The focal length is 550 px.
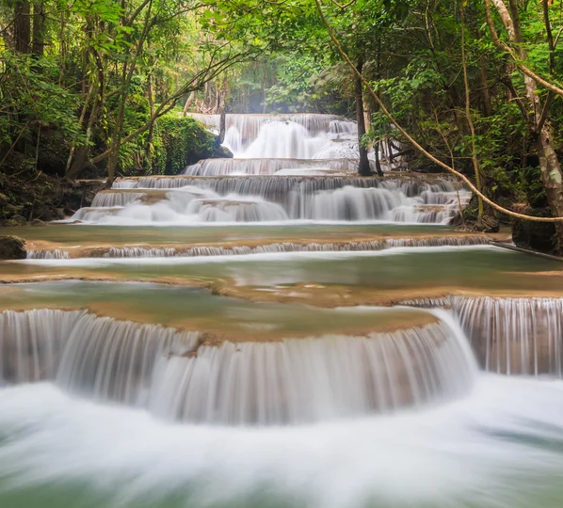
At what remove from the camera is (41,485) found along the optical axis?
10.8 ft

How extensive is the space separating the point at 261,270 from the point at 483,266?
9.30ft

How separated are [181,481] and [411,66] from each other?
9.03m

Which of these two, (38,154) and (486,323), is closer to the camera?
(486,323)

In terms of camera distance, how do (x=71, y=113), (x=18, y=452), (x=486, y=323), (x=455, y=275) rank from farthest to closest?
(x=71, y=113) > (x=455, y=275) > (x=486, y=323) > (x=18, y=452)

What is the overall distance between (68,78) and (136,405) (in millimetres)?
11443

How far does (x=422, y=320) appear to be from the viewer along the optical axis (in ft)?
14.4

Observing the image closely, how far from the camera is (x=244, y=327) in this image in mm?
4137

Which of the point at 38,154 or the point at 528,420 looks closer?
the point at 528,420

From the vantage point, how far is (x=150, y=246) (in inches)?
312

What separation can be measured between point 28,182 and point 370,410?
10856 millimetres

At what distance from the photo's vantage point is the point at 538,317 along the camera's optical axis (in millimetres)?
4766

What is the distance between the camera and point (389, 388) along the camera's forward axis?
4008 millimetres

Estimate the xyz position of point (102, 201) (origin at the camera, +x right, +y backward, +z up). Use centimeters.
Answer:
(-426, -1309, 124)

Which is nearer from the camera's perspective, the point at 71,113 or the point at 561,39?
the point at 561,39

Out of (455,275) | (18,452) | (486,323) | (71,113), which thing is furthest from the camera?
(71,113)

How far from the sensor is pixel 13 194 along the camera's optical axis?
12.0m

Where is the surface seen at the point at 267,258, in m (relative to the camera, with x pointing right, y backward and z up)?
(-0.19, -7.71, -0.06)

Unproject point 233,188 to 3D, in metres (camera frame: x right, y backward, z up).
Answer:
(-1.27, -14.38, 1.71)

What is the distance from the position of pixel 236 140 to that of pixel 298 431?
24.0m

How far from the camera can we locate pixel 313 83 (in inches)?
815

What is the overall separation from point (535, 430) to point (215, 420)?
230 cm

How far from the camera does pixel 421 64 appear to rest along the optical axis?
32.9 ft
